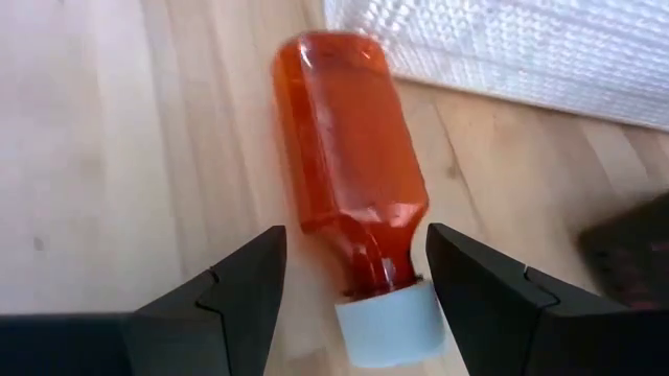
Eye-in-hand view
How far is point (469, 154) away from point (648, 290)?
A: 14.5 centimetres
B: 8.4 centimetres
B
Which is at less depth: point (609, 121) or point (92, 193)?
A: point (92, 193)
B: point (609, 121)
A
If I'm looking through this camera, how far away is point (66, 239)?
A: 19.8 centimetres
B: 10.1 centimetres
B
Find the depth of point (469, 154).
A: 27.8 centimetres
B: 15.1 centimetres
B
What's the z-distance of point (434, 258) from the camera?
A: 20.1 centimetres
B: 10.4 centimetres
B
Estimate how far from the lens point (477, 243) is.
A: 5.3 centimetres
B: 9.1 centimetres
B
is point (648, 290) closer than 20 centimetres to the camera
A: Yes
B: No
A
How far would I have to move to get from point (66, 239) to point (609, 121) in a straight line?
A: 24.9 centimetres
B: 41.6 centimetres
A
